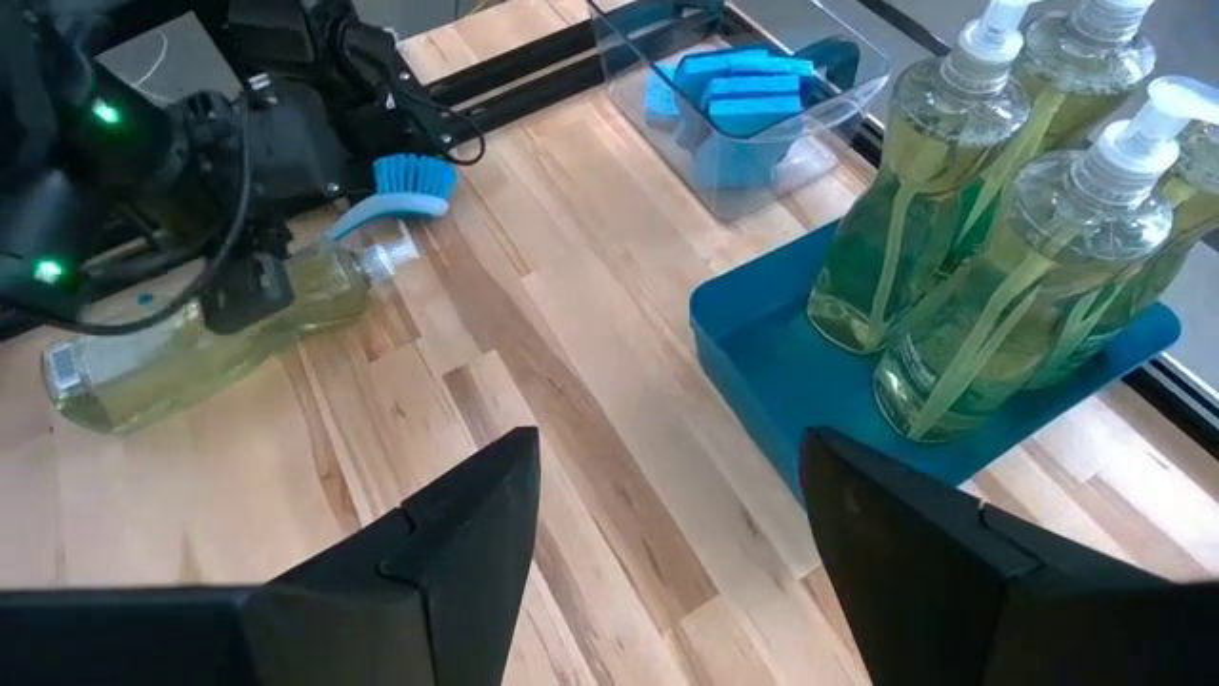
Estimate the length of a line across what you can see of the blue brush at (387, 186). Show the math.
Actual size ≈ 4.7 cm
Edges: (381, 159), (395, 217)
Apparent size = √((395 - 381)² + (217 - 159)²) = 60 px
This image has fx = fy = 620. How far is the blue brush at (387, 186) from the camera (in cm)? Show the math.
Distance from the camera = focal length × actual size / apparent size = 620 × 4.7 / 60 = 48.6 cm
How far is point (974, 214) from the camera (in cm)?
32.7
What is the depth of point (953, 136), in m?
0.285
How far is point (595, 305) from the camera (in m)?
0.482
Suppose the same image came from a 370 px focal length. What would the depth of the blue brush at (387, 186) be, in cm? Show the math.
Distance from the camera = focal length × actual size / apparent size = 370 × 4.7 / 60 = 29.0 cm
